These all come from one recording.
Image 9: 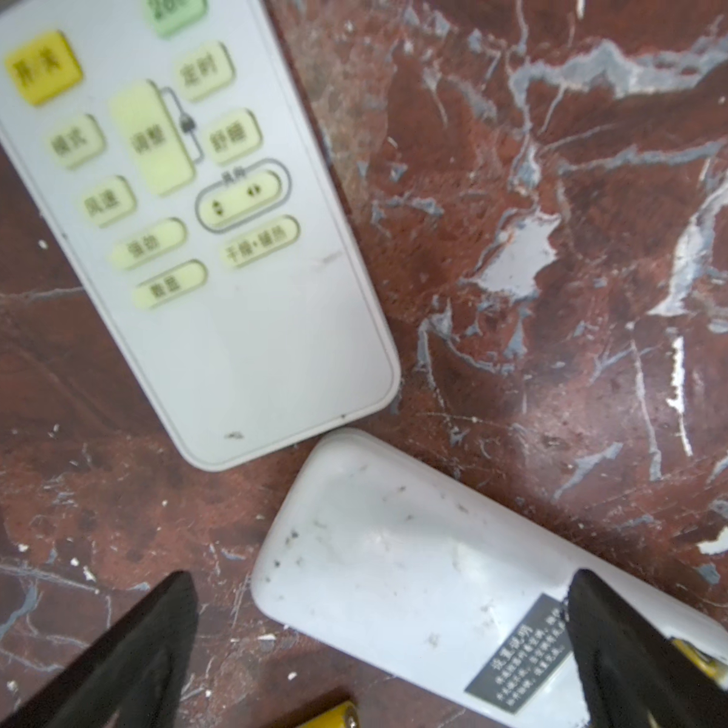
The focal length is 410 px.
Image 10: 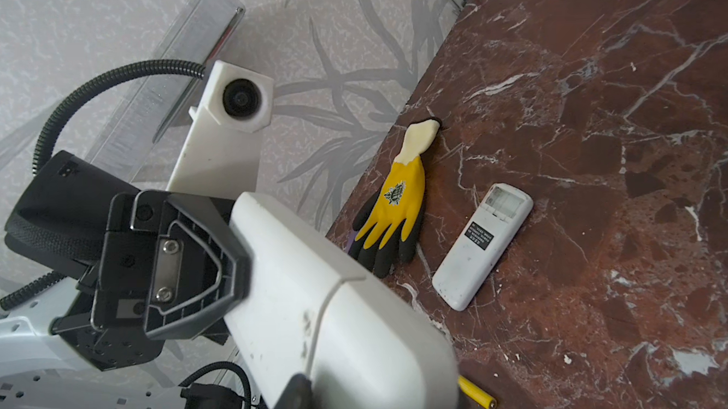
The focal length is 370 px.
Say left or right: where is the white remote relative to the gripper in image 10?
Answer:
Right.
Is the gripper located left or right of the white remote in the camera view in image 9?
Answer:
Right.
